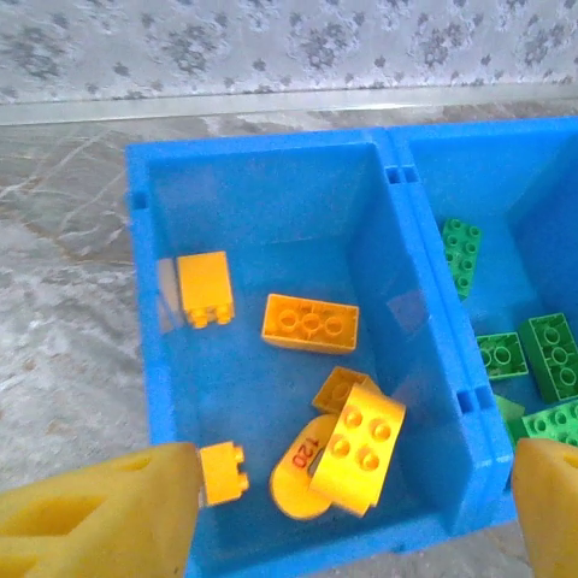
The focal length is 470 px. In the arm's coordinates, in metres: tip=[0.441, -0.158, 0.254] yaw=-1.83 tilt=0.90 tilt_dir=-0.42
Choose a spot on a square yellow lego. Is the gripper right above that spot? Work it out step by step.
Square yellow lego: at (219, 458)
Going straight down, the gripper lands at: (287, 497)
Offset right in the image ≈ -0.040 m
Offset up in the image ≈ 0.021 m
Image right, in the arm's axes = (cos(yaw), sin(yaw)) = (cos(-1.83), sin(-1.83)) = (-0.256, -0.967)
Image up, in the arm's axes = (-sin(yaw), cos(yaw)) = (0.967, -0.256)
Move = offset right × image right + offset up × image up = -0.040 × (-0.256, -0.967) + 0.021 × (0.967, -0.256) = (0.031, 0.033) m
New position = tip + move = (0.441, -0.158) + (0.031, 0.033) = (0.472, -0.125) m
Distance to move = √(0.031² + 0.033²) = 0.045 m
Lined up (within 0.02 m)? 0.045 ≥ 0.02, so no
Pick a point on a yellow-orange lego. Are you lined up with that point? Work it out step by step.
Yellow-orange lego: at (204, 273)
Going straight down, the gripper lands at: (287, 497)
Offset right in the image ≈ -0.063 m
Offset up in the image ≈ 0.136 m
Image right, in the arm's axes = (cos(yaw), sin(yaw)) = (cos(-1.83), sin(-1.83)) = (-0.256, -0.967)
Image up, in the arm's axes = (-sin(yaw), cos(yaw)) = (0.967, -0.256)
Move = offset right × image right + offset up × image up = -0.063 × (-0.256, -0.967) + 0.136 × (0.967, -0.256) = (0.148, 0.026) m
New position = tip + move = (0.441, -0.158) + (0.148, 0.026) = (0.589, -0.132) m
Distance to move = √(0.148² + 0.026²) = 0.150 m
Lined up (within 0.02 m)? 0.150 ≥ 0.02, so no
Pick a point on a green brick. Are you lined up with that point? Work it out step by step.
Green brick: at (556, 364)
Going straight down, the gripper lands at: (287, 497)
Offset right in the image ≈ 0.197 m
Offset up in the image ≈ 0.093 m
Image right, in the arm's axes = (cos(yaw), sin(yaw)) = (cos(-1.83), sin(-1.83)) = (-0.256, -0.967)
Image up, in the arm's axes = (-sin(yaw), cos(yaw)) = (0.967, -0.256)
Move = offset right × image right + offset up × image up = 0.197 × (-0.256, -0.967) + 0.093 × (0.967, -0.256) = (0.039, -0.214) m
New position = tip + move = (0.441, -0.158) + (0.039, -0.214) = (0.480, -0.372) m
Distance to move = √(0.039² + (-0.214)²) = 0.218 m
Lined up (within 0.02 m)? 0.218 ≥ 0.02, so no
